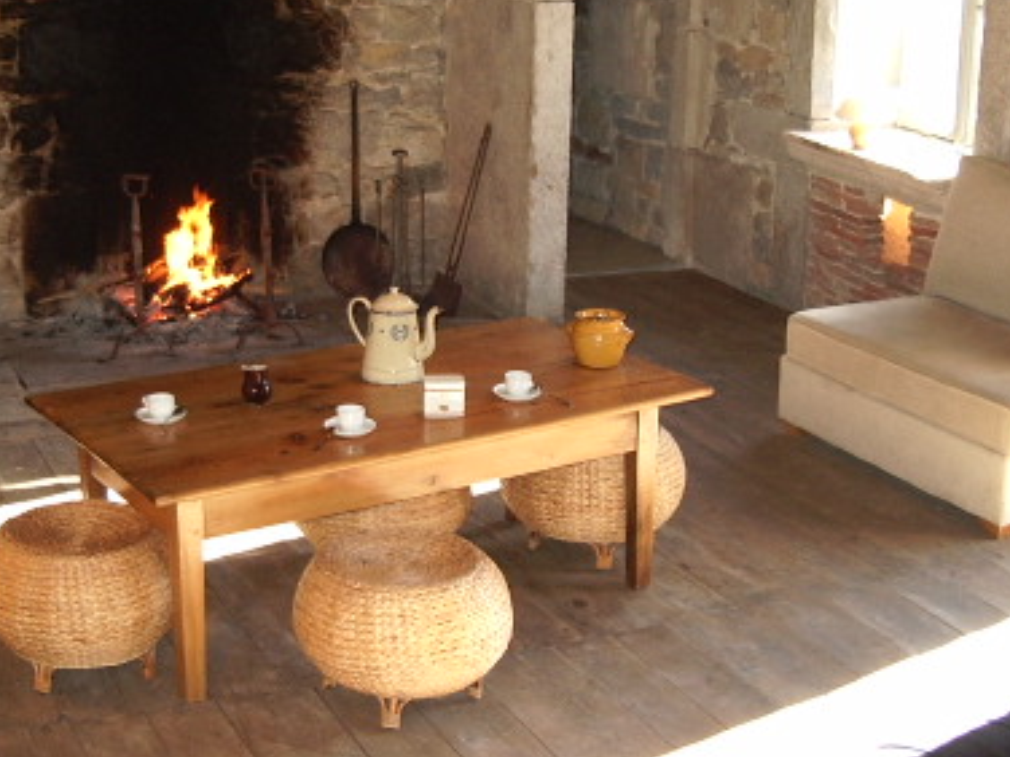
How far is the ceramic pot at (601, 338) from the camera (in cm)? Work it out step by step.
Edge pixels: (568, 337), (634, 337)
Actual size ~ 18.1 cm
Apparent size = 634 - 568 = 66 px
Focal length ~ 1880 px
Depth = focal length * actual size / apparent size = 1880 * 18.1 / 66 = 515.6 cm
